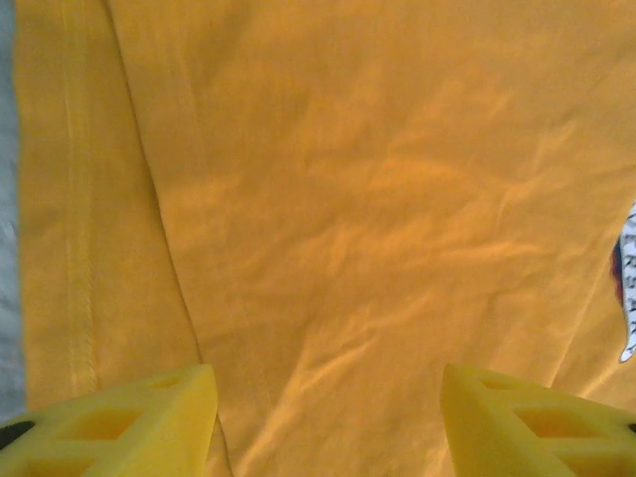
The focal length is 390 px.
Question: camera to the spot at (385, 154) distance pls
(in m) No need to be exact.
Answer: About 0.19 meters.

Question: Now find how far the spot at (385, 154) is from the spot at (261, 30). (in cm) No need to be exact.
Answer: 8 centimeters

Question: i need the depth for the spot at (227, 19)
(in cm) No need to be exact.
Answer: It's about 16 centimeters away.

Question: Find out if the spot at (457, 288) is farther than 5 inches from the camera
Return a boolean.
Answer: True

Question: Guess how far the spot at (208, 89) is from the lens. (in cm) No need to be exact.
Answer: Depth: 16 centimeters.

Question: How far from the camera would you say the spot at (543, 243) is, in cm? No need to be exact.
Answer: I'd estimate 24 centimeters.

